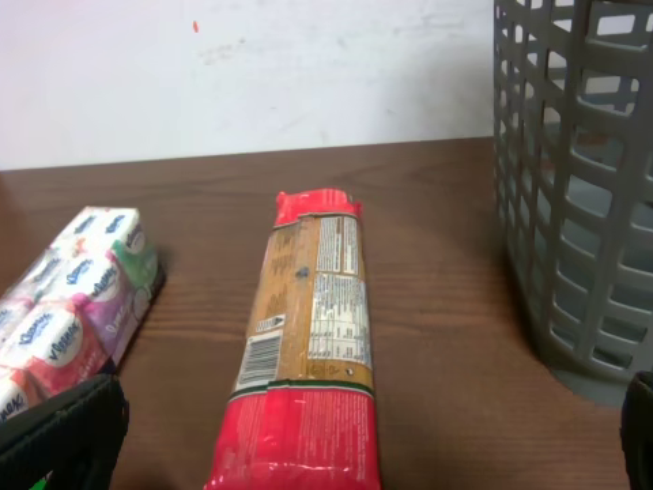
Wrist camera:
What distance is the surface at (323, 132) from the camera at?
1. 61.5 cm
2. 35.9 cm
1
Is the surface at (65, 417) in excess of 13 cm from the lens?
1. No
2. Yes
1
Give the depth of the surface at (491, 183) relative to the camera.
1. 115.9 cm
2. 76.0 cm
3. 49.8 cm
3
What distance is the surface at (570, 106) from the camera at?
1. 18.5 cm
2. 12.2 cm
1
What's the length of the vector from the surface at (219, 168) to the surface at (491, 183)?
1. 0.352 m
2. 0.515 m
1
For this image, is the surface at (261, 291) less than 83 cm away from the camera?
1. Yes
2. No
1
